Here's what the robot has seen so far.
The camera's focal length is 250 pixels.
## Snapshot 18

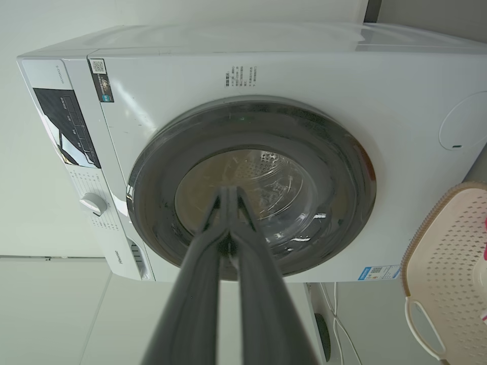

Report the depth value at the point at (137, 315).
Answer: 49.0 inches
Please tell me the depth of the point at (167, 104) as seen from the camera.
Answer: 15.6 inches
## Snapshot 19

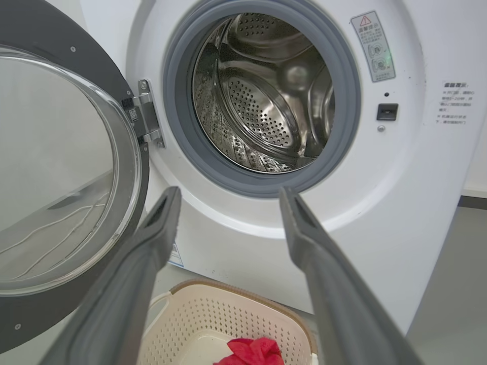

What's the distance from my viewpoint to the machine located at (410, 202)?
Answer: 14.2 inches
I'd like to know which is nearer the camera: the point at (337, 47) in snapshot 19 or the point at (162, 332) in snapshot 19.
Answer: the point at (337, 47) in snapshot 19
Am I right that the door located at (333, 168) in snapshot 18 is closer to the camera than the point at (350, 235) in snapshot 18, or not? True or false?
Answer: true
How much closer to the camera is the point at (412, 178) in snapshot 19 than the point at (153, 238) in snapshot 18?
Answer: 7.8 inches
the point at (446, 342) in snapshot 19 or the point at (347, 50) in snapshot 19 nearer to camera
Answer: the point at (347, 50) in snapshot 19
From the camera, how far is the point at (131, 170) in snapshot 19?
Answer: 19.1 inches
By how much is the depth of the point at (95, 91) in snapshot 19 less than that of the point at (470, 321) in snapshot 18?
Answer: 3.2 inches
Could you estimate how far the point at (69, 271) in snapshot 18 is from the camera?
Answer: 56.4 inches
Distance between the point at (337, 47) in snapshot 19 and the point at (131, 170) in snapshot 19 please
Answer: 16.0 inches
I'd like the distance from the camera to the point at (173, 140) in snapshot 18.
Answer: 15.1 inches
